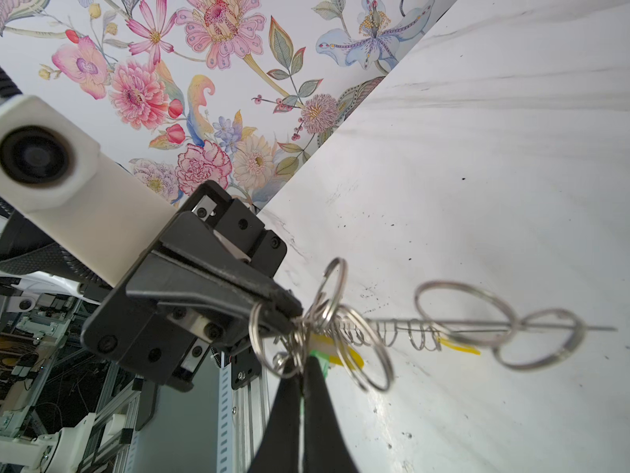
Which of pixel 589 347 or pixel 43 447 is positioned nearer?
pixel 589 347

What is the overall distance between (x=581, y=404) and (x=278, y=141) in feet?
1.985

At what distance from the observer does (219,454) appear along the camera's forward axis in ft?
1.379

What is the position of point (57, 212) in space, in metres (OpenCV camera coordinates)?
(-0.110, -0.009, 0.106)

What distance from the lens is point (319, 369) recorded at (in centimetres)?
8.7

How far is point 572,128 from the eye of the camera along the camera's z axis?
277 mm

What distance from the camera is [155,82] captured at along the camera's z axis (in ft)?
1.616

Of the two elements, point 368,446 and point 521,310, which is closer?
point 521,310

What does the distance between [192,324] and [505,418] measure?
0.254 meters

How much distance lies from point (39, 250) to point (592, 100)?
1.572 ft

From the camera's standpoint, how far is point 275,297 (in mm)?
87

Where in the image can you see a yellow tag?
[349,360]

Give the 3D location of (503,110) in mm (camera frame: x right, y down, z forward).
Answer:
(231, -146, 334)

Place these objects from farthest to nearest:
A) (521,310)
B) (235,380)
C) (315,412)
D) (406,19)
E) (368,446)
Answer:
(406,19)
(235,380)
(368,446)
(521,310)
(315,412)

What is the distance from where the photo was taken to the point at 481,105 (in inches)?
14.08

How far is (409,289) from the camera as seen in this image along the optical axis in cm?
32.5

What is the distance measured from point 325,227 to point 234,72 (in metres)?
0.351

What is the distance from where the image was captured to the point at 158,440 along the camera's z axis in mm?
557
